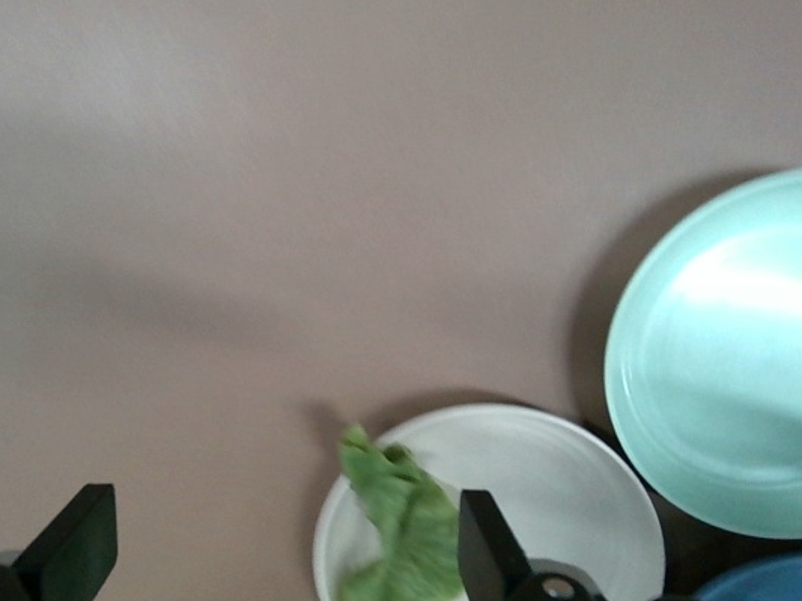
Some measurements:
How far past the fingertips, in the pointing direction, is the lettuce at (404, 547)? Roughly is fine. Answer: It's 17 cm.
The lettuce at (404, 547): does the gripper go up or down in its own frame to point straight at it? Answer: Move the gripper down.
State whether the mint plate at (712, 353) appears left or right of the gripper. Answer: Right, as far as I can tell.
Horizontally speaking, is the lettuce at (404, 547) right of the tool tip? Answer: yes
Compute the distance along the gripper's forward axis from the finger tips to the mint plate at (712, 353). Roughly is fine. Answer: Roughly 16 cm.
